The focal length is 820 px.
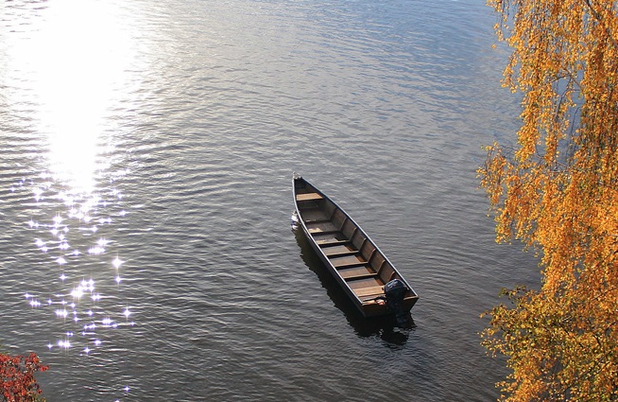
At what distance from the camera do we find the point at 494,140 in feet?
164

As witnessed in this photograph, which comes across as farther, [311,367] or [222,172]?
[222,172]

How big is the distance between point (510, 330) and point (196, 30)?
1916 inches

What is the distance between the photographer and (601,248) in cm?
1829

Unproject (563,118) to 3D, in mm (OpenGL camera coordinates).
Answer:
(5990, 1920, -19537)

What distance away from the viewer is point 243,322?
107ft

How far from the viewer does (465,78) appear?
5891 cm

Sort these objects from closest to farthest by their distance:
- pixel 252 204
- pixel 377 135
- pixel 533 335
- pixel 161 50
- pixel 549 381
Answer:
pixel 533 335 < pixel 549 381 < pixel 252 204 < pixel 377 135 < pixel 161 50

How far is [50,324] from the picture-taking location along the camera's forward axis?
1250 inches

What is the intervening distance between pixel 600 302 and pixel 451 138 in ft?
105

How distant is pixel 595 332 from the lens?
67.8 feet

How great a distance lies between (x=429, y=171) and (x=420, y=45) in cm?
2068

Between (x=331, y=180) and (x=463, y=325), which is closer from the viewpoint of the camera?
(x=463, y=325)

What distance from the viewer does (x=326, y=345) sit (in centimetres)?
3164

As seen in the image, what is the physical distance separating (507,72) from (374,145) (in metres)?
28.7

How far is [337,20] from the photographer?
69290 millimetres

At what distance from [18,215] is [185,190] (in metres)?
8.54

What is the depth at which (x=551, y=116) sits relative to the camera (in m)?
19.5

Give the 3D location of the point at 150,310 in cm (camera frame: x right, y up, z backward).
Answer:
(-646, -448, -3299)

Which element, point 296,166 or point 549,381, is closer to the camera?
point 549,381

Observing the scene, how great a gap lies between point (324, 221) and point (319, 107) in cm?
1659

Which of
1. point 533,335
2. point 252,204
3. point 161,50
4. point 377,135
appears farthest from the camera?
point 161,50

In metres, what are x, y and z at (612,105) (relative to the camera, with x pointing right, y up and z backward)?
(6.68, 2.08, -18.31)
